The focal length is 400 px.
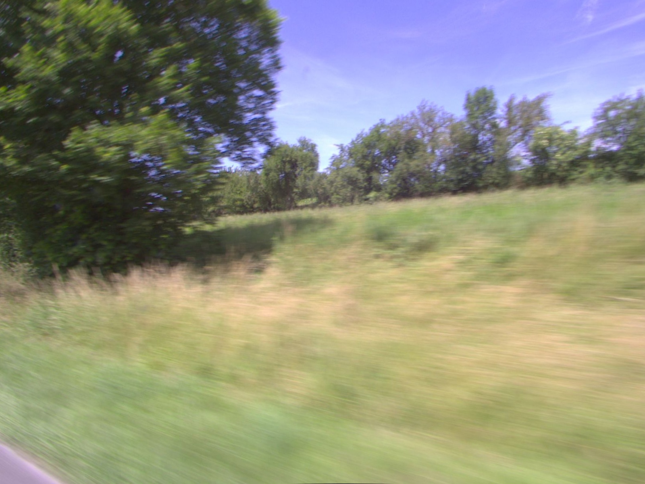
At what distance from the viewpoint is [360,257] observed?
9712 mm

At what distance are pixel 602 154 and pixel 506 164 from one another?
528cm

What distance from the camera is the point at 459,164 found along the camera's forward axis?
93.0ft

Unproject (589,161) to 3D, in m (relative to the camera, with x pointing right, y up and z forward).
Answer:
(16.11, 4.65, 23.21)

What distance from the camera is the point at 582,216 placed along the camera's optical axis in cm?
718

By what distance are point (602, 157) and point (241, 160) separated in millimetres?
22020

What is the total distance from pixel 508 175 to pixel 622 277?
21536mm

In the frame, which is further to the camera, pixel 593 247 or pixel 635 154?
pixel 635 154

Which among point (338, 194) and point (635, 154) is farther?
point (338, 194)

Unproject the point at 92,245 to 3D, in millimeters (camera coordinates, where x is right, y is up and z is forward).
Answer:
(-6592, -88, 11720)

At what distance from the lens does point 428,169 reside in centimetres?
3022

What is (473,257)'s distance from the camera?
770 cm

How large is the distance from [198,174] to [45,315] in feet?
13.9

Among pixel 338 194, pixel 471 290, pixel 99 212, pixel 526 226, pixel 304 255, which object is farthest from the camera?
pixel 338 194

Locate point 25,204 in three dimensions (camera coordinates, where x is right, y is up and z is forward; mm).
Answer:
(-11305, 1357, 15673)

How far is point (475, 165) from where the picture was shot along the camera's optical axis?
28.2m

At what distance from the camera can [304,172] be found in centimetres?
4135

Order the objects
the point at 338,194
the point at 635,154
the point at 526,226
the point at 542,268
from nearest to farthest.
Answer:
1. the point at 542,268
2. the point at 526,226
3. the point at 635,154
4. the point at 338,194

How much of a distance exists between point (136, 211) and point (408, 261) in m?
7.30

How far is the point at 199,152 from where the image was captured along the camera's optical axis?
9.61 meters

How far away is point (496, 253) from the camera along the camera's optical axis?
7.39 m

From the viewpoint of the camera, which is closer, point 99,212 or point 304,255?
point 304,255

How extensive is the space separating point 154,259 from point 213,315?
5.83m
